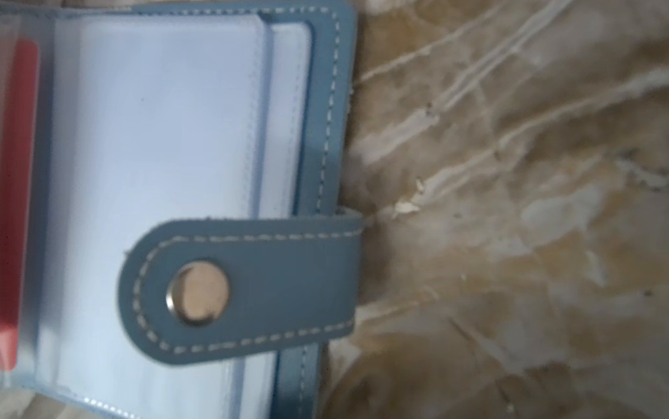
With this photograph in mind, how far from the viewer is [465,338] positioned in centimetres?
9.2

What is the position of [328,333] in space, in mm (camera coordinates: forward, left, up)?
(83, 2, -22)

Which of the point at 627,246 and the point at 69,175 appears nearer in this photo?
the point at 627,246

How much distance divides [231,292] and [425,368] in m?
0.05

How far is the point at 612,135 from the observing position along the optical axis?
0.09 meters

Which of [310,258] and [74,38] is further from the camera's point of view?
[74,38]

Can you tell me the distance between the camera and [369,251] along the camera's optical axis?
0.316ft

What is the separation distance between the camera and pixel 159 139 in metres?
0.10

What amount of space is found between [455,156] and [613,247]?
3.1cm

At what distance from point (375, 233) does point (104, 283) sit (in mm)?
69

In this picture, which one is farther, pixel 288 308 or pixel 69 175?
pixel 69 175

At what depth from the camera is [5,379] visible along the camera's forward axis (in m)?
0.12

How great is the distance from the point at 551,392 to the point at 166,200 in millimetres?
89

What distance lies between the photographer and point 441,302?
0.306 ft

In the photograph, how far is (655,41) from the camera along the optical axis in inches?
3.28

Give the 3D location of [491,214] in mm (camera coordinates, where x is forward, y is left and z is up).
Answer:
(90, -30, -1)

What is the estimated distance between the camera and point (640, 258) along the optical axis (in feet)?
0.28

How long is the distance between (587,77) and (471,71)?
0.02 metres

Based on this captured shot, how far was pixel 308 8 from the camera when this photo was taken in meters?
0.09

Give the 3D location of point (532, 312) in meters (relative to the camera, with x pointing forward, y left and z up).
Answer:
(0.089, -0.037, -0.019)
